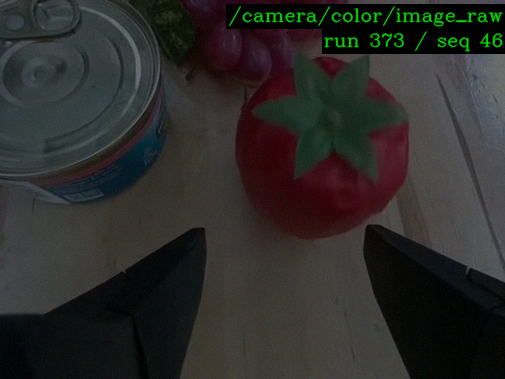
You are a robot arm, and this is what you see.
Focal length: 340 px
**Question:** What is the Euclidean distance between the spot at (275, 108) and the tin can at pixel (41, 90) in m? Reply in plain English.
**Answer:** Best guess: 0.088 m.

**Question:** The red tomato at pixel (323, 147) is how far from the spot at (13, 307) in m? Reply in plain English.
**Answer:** Roughly 0.136 m in a straight line.

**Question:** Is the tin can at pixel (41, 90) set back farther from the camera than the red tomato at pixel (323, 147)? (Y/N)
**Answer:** Y

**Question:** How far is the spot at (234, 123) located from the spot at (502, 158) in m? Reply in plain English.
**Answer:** Just about 0.142 m.

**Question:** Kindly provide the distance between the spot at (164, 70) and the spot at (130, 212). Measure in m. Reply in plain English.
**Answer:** Just about 0.077 m.

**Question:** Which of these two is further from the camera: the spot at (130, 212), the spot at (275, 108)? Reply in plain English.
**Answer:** I'd go with the spot at (130, 212).

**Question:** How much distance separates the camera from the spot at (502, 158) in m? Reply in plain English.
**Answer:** The depth is 0.177 m.

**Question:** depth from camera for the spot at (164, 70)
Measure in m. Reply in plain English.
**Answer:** About 0.180 m from the camera.

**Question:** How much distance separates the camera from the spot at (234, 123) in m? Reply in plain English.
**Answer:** Roughly 0.172 m from the viewpoint.

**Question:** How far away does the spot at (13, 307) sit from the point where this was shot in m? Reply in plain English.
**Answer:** The camera is 0.138 m from the spot at (13, 307).

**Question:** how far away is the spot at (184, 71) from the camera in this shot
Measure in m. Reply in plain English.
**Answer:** Looks like 0.180 m.

